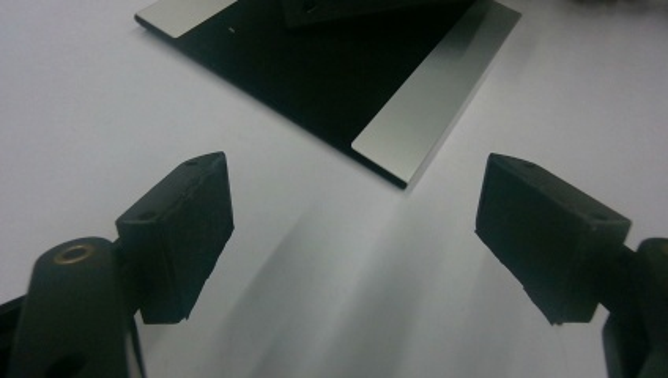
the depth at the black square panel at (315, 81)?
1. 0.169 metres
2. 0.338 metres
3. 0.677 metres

1

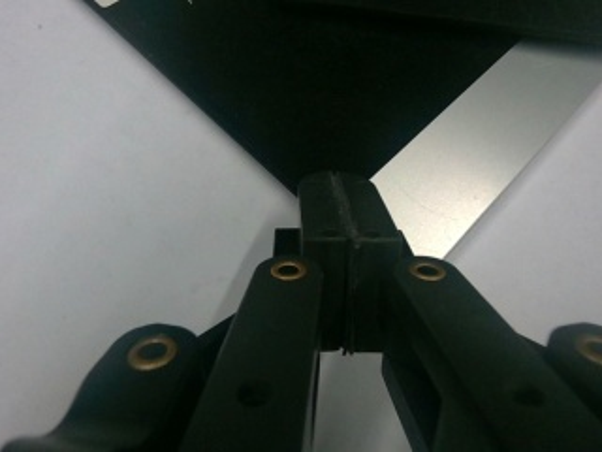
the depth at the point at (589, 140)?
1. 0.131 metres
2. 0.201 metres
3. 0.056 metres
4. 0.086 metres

1

